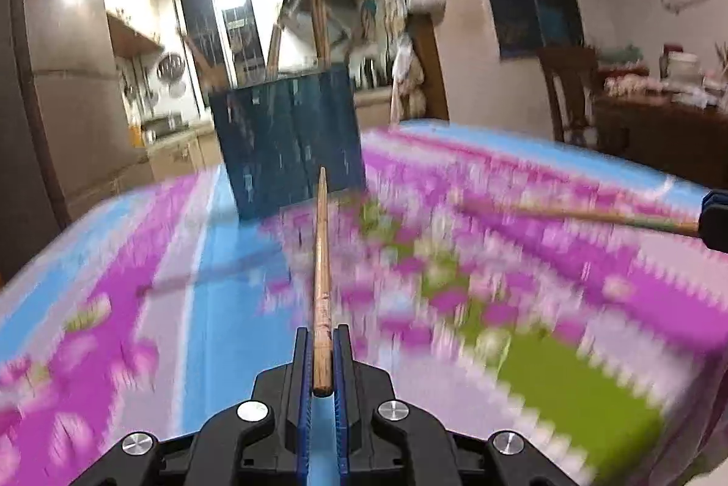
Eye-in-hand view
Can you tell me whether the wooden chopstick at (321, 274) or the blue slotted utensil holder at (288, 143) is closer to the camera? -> The nearer one is the wooden chopstick.
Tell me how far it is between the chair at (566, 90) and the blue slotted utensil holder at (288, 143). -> Roughly 194.3 centimeters in a straight line.
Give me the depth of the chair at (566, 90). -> Depth: 158.1 centimeters.
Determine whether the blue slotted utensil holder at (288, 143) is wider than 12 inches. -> No.
